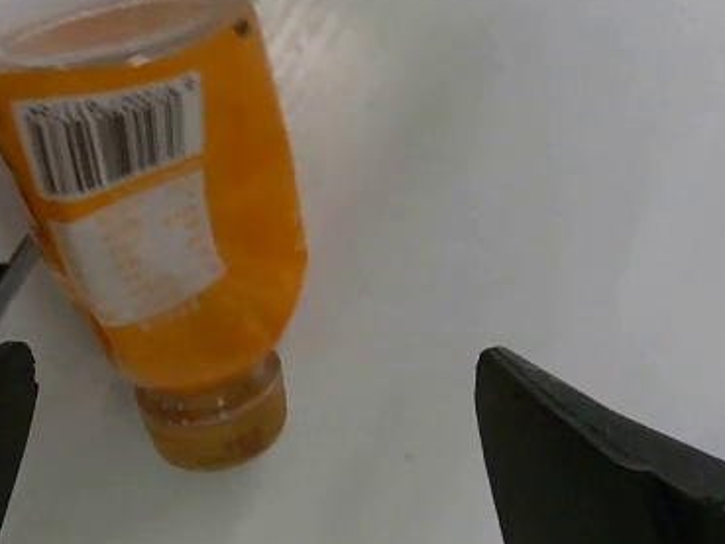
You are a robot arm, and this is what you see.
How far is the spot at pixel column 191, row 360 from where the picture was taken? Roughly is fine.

I'd say 18 cm.

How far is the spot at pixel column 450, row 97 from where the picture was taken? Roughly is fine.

I'd say 24 cm.

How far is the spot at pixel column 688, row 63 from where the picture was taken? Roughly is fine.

I'd say 26 cm.

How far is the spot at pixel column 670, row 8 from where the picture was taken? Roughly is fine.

I'd say 26 cm.

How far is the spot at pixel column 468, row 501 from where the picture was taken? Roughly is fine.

I'd say 27 cm.

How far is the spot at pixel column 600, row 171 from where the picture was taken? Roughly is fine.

I'd say 26 cm.

